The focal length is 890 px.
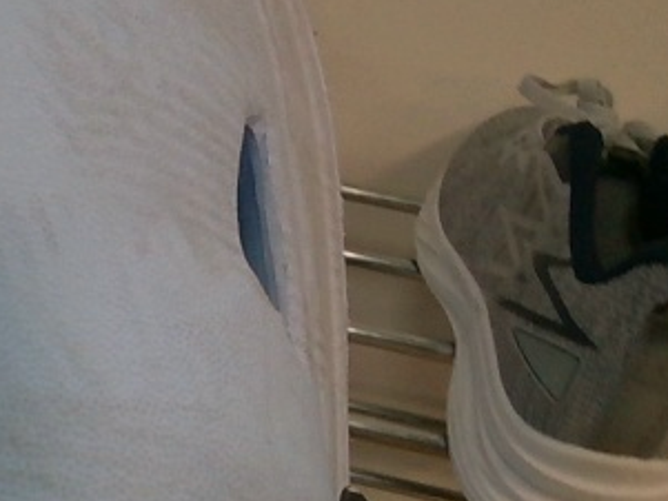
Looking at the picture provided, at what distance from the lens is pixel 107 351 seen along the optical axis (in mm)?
63

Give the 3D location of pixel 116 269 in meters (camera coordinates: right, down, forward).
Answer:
(-0.017, 0.001, 0.066)

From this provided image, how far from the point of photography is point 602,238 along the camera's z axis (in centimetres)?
30.8

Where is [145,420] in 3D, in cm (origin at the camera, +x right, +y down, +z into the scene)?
(-1.4, 1.2, 6.2)

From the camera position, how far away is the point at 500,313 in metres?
0.33

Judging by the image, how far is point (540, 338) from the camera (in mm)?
302

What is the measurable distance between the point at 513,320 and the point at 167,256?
264mm

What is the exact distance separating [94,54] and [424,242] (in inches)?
13.94

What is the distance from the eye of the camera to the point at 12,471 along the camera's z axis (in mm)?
57

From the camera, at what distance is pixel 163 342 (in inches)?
2.59

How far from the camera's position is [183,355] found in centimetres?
6.7

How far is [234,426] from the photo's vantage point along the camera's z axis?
0.07 meters

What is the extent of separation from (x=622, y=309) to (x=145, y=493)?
23.5 centimetres

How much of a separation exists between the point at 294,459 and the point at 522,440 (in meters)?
0.24

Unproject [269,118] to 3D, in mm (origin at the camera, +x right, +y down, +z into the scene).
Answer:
(-7, -14, 94)

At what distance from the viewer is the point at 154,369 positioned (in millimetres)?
64
